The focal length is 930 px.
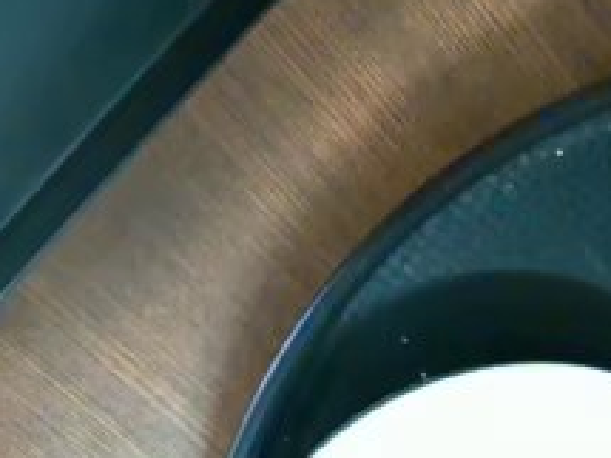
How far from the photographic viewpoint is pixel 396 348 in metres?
0.29

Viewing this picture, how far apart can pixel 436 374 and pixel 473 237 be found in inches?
1.83

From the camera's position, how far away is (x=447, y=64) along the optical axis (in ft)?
0.91

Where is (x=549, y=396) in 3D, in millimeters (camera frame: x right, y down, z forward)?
(79, 54, 297)

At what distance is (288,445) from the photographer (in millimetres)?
293

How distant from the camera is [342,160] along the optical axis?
0.28 metres

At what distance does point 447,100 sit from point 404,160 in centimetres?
2.2

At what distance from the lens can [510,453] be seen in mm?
305

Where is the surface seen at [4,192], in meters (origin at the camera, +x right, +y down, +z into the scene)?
(-0.086, -0.010, 0.265)

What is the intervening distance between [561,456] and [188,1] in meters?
0.19

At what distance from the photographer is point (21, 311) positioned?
0.911 feet

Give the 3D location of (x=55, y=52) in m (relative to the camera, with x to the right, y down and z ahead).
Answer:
(-0.069, -0.049, 0.257)

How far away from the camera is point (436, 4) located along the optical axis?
0.891 feet

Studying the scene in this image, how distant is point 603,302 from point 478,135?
2.83 inches

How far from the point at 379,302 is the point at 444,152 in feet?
0.17

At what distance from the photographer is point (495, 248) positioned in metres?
0.29

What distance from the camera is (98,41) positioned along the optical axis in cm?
25.8
